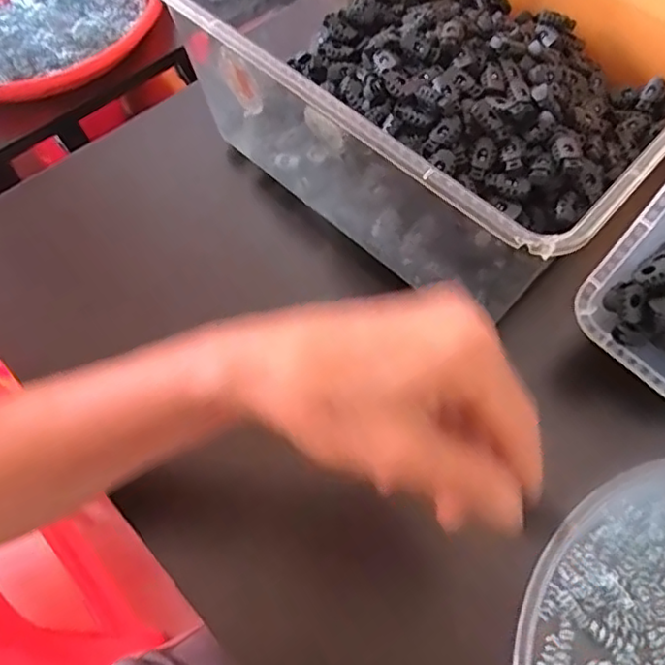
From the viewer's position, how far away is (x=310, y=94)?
1.018 feet

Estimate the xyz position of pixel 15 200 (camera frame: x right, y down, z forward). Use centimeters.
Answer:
(-23.6, -9.9, 46.3)

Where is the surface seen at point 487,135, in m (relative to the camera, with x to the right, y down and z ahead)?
(0.098, -0.125, 0.386)

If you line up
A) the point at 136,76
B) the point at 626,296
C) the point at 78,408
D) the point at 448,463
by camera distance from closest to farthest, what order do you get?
the point at 448,463 < the point at 78,408 < the point at 626,296 < the point at 136,76

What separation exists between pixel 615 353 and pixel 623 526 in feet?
0.311

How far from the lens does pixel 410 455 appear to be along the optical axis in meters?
0.214

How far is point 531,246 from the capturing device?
0.889ft

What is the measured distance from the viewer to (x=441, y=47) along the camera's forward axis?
1.346 ft

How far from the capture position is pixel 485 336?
216 millimetres

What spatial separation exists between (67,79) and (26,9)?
89 millimetres

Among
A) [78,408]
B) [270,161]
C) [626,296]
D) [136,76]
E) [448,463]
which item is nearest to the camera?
[448,463]

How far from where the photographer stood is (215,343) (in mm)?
234

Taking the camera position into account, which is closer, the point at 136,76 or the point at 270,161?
the point at 270,161

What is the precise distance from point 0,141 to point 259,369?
38.9cm

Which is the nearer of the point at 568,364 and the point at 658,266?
the point at 658,266

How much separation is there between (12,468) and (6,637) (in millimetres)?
443

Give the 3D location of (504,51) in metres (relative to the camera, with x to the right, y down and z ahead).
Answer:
(0.118, -0.192, 0.413)

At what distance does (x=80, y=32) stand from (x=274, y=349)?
0.428 metres

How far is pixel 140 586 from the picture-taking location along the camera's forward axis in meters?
1.412

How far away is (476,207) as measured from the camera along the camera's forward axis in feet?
0.911

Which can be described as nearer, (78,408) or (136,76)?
(78,408)

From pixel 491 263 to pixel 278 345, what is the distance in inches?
7.97

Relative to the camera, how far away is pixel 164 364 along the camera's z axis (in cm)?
24.3
